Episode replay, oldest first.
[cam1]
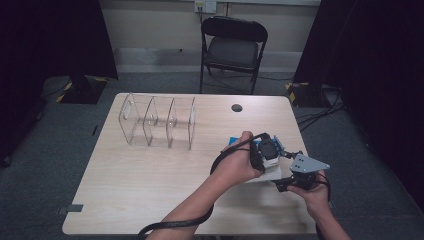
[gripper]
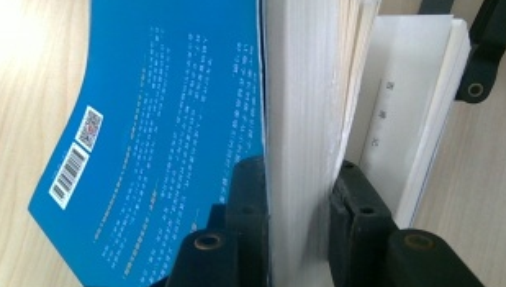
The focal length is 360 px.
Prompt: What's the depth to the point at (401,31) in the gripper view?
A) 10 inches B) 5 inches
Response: B)

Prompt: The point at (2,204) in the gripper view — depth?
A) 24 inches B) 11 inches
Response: B)

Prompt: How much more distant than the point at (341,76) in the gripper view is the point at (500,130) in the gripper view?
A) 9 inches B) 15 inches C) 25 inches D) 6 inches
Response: D)

